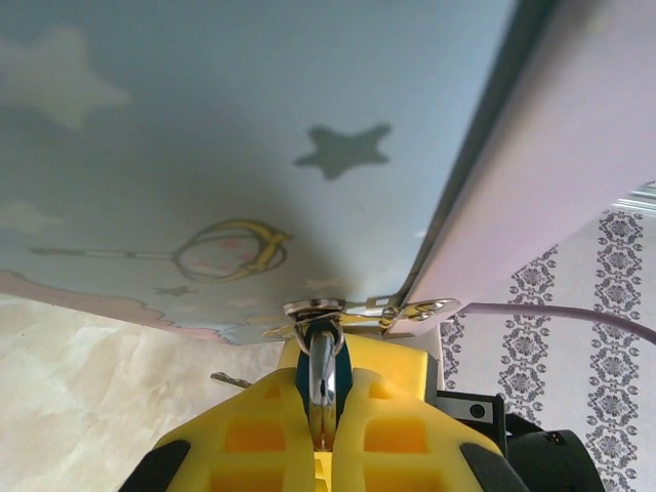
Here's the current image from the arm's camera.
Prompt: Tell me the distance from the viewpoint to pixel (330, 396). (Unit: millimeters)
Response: 73

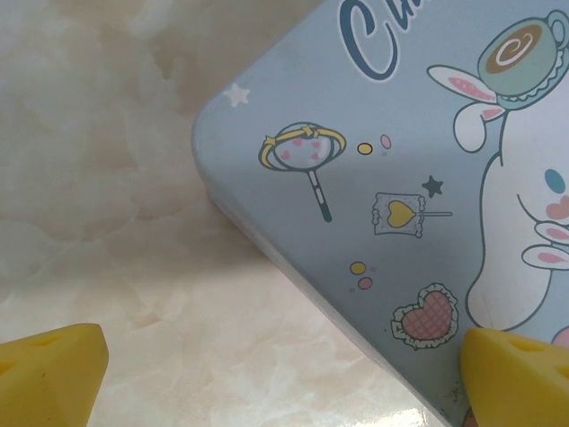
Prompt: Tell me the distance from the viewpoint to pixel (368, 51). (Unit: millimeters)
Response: 95

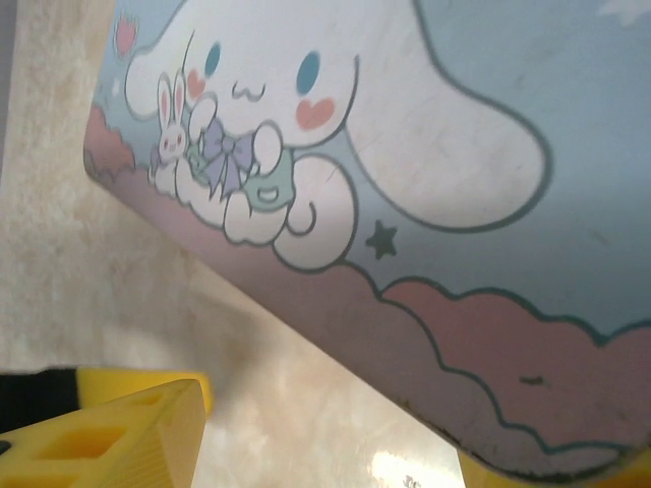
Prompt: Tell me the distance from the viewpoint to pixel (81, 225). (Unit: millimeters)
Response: 338

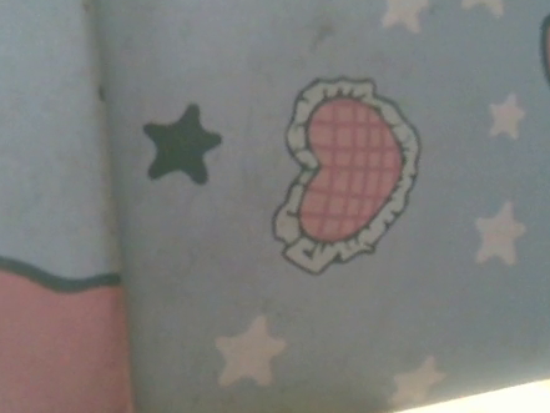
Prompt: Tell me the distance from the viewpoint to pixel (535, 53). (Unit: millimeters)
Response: 58

